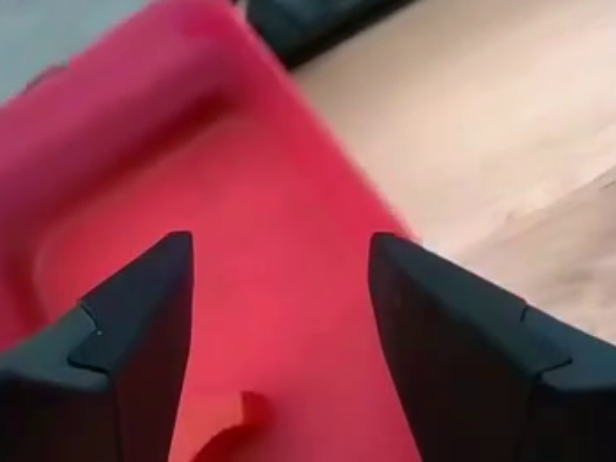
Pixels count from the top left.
- how far r the fingers from the red tray at 160,140
(a) 12.5 centimetres
(b) 26.1 centimetres
- (a) 12.5 centimetres
